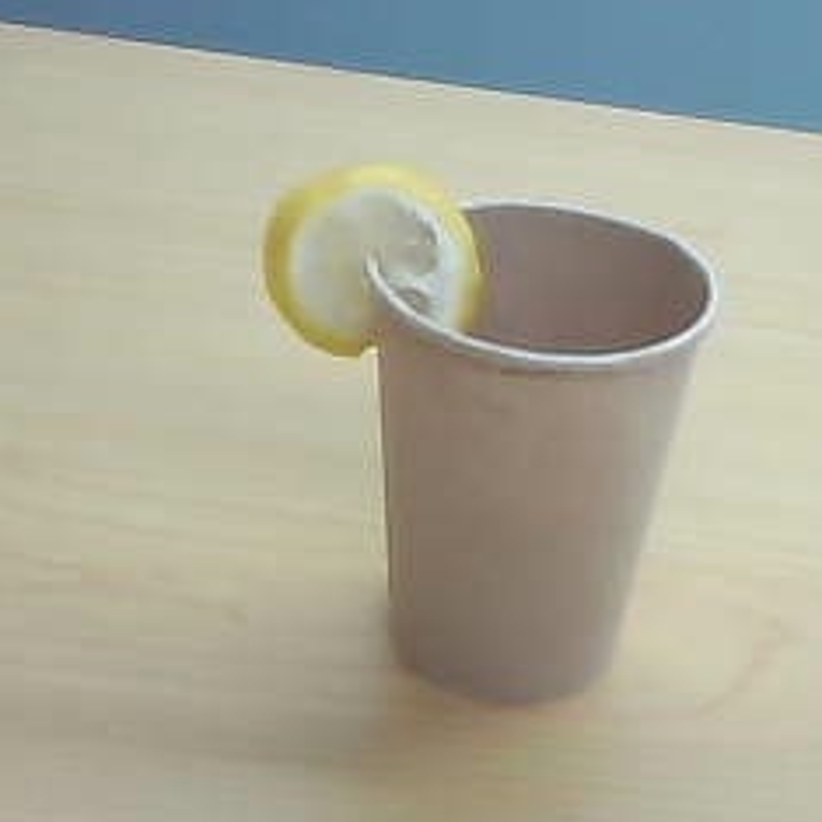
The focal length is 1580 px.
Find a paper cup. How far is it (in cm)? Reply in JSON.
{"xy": [526, 459], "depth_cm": 31.4}
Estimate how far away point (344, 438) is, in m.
0.442
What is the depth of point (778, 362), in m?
0.516
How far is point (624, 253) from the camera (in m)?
0.359
